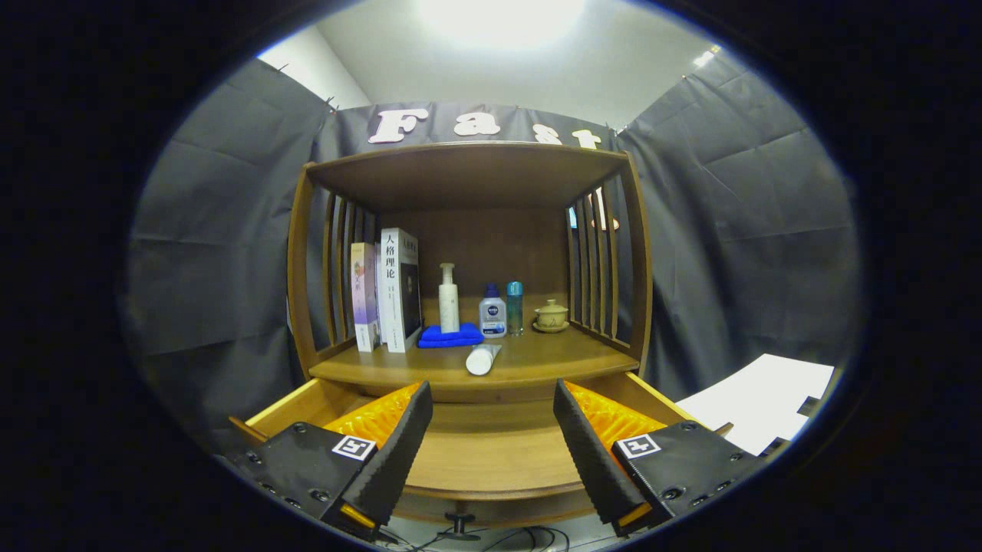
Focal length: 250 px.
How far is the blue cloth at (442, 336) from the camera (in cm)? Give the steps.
Real span: about 12.6 cm
Edges: (420, 338), (480, 333)
Apparent span = sqrt((480 - 420)^2 + (338 - 333)^2) = 60 px
Depth = focal length * real span / apparent span = 250 * 12.6 / 60 = 52.5 cm
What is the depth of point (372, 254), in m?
0.461
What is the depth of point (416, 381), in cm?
31.5
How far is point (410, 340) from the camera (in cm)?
48.9
